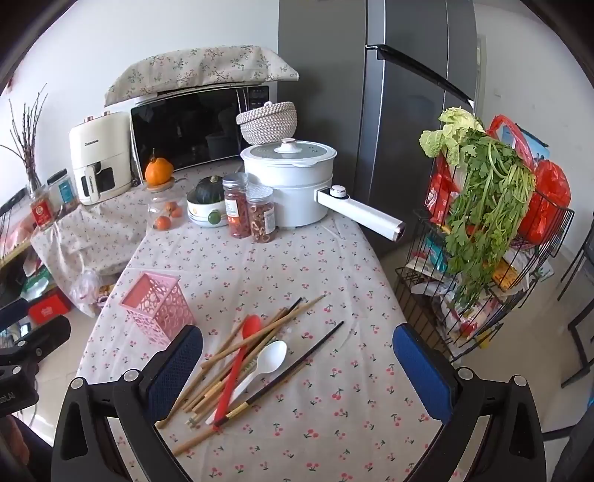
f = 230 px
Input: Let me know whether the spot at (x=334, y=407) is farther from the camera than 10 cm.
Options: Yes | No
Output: Yes
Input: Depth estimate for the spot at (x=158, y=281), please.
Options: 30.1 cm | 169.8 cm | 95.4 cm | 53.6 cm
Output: 30.1 cm
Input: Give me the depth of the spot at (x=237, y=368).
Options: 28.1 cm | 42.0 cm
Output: 28.1 cm
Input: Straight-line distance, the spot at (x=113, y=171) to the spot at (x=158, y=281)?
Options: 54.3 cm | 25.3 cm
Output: 54.3 cm
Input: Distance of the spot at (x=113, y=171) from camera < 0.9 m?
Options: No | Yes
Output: Yes
